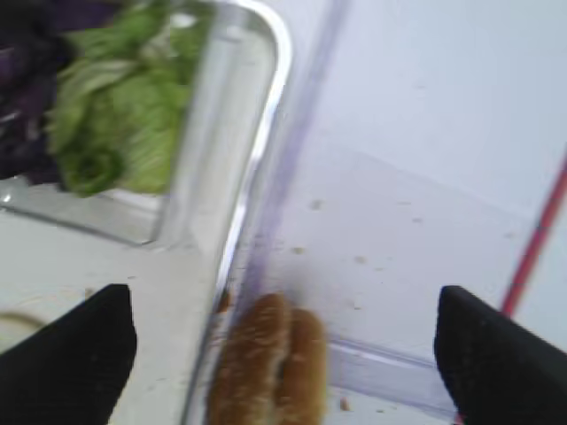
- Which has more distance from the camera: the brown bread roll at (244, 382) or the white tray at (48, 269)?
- the white tray
